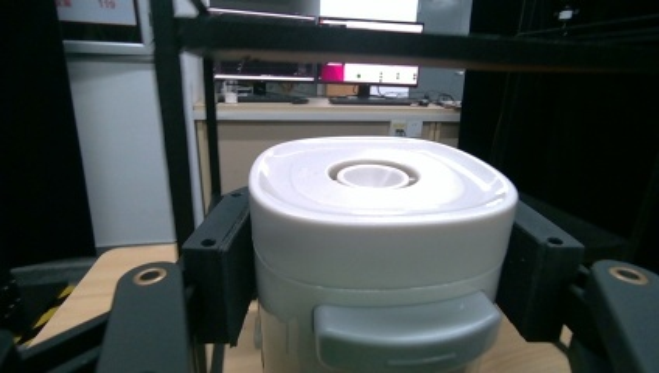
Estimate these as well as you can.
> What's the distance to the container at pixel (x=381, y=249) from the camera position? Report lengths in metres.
0.06 m
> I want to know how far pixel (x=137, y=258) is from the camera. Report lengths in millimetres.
571 mm
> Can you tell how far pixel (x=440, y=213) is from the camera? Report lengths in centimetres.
6 cm
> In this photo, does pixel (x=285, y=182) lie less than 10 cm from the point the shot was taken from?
yes
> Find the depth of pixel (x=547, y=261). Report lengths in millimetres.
69 mm
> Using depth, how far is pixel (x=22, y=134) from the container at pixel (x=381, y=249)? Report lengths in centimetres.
160 cm
